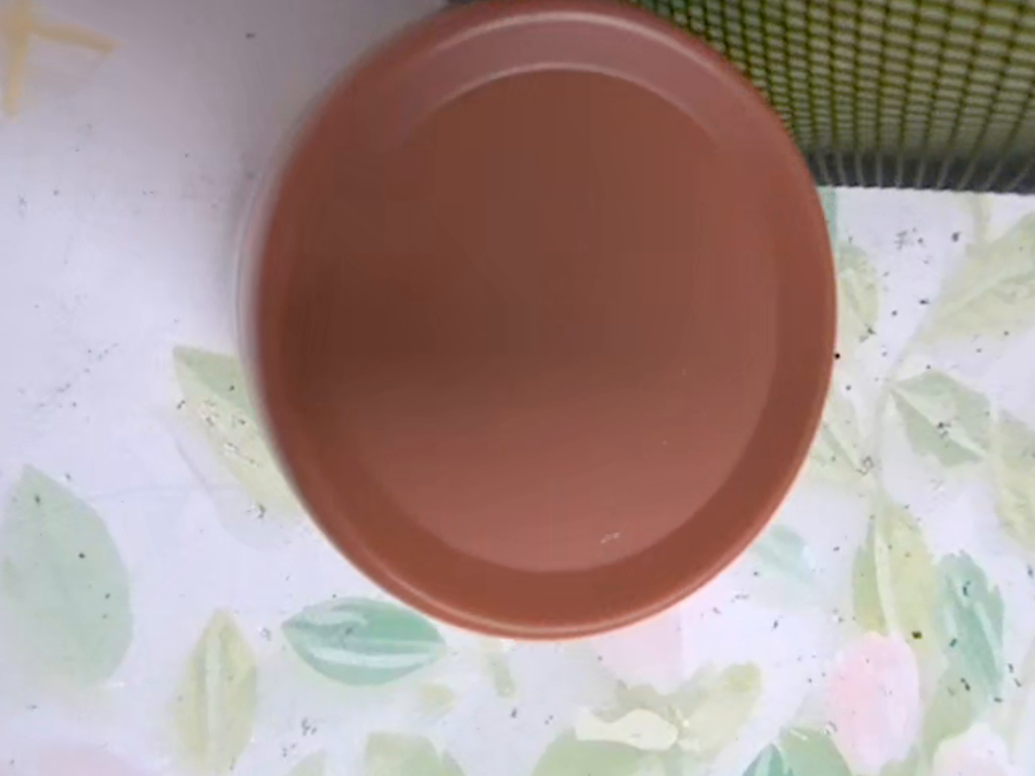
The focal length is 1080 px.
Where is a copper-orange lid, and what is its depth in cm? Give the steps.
Pixel: (540, 348)
Edge pixels: (251, 315), (834, 315)
Apparent size = 834 - 251 = 583 px
Actual size ≈ 7.8 cm
Distance = focal length × actual size / apparent size = 1080 × 7.8 / 583 = 14.4 cm
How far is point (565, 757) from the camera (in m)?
0.277
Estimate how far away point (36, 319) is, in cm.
22.3
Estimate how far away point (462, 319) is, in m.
0.138
